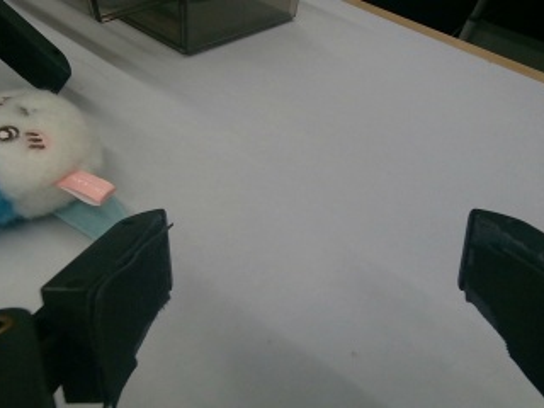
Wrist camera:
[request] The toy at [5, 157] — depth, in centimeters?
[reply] 12.7
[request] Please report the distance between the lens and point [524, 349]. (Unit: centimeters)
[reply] 7.1
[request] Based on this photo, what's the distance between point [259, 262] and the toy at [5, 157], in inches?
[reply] 3.8
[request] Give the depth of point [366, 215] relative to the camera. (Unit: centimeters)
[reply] 17.3
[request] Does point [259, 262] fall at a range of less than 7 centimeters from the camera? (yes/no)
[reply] no
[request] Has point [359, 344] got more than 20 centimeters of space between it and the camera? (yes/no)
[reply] no
